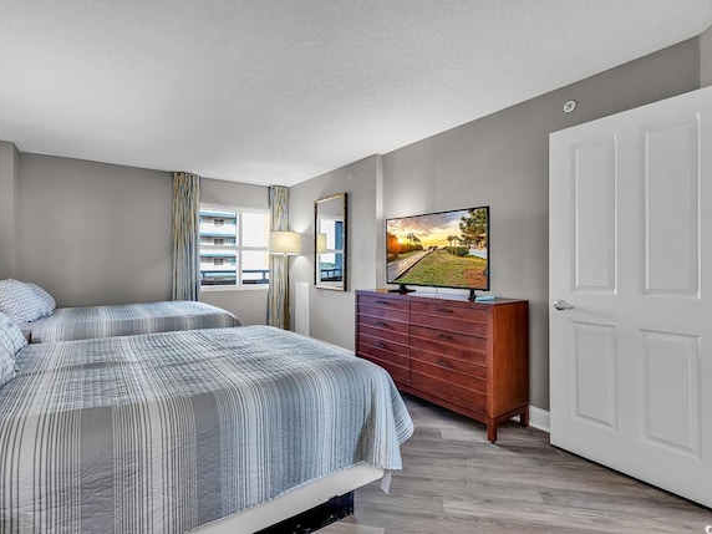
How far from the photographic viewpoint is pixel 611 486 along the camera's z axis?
2.10 metres

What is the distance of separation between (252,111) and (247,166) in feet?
5.75

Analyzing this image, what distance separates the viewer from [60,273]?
4280 millimetres

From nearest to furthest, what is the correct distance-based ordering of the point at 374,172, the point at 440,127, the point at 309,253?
the point at 440,127, the point at 374,172, the point at 309,253

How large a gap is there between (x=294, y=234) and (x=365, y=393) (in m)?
3.92

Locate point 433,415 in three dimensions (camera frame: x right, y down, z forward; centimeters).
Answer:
(64, 122, 307)

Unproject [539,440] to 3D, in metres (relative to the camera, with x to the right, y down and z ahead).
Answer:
(1.29, 1.22, 2.64)

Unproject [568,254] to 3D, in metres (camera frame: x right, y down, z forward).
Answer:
(1.38, -0.08, 2.45)

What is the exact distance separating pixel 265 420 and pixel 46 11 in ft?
7.42

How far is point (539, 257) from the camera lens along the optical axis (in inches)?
112

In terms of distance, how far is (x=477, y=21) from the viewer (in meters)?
1.96

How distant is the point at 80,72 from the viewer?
236 centimetres

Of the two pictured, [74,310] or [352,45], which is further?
[74,310]

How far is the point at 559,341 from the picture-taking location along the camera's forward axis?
249 centimetres

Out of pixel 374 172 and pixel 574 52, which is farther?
pixel 374 172

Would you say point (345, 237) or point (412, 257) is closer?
point (412, 257)

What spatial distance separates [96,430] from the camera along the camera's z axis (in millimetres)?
1185

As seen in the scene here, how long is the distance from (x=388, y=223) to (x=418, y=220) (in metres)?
0.44

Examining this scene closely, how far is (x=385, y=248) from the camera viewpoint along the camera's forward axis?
4268 mm

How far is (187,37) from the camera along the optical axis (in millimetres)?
2042

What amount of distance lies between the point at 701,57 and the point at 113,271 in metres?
5.76

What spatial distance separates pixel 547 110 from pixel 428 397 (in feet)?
7.88

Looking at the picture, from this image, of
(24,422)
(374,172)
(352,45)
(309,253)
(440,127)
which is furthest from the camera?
(309,253)
